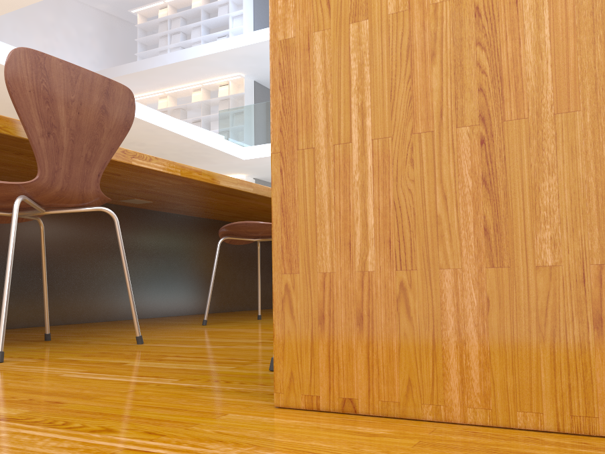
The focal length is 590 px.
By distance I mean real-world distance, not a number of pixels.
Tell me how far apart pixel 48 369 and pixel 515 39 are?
962 millimetres

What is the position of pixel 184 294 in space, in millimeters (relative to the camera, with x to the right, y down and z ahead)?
(-652, 370, 3274)

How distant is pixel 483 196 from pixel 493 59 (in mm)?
144

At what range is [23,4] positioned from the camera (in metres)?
5.58

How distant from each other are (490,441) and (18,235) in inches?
89.7

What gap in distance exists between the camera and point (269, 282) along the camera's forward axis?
4.08 m

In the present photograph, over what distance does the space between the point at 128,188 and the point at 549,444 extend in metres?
2.15

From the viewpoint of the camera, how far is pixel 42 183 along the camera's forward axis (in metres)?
1.40

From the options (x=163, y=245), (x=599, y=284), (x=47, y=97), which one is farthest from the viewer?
(x=163, y=245)

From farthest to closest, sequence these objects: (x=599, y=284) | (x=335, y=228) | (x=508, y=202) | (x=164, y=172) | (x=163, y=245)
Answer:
(x=163, y=245) → (x=164, y=172) → (x=335, y=228) → (x=508, y=202) → (x=599, y=284)

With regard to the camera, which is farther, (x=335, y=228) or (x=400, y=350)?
(x=335, y=228)

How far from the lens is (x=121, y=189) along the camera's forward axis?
8.03 feet

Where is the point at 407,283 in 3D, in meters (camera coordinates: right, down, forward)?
(0.11, 0.06, 0.65)

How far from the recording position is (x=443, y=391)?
620 millimetres

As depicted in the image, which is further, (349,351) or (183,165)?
(183,165)

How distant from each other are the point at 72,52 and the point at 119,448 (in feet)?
47.0

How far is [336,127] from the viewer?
2.31ft

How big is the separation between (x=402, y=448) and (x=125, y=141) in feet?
30.8

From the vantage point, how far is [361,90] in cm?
69

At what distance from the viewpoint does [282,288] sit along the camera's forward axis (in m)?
0.72

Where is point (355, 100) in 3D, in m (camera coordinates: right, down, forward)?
(0.06, -0.15, 0.69)

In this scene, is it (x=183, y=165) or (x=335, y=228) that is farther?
(x=183, y=165)

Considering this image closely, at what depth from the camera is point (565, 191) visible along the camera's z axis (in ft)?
1.90
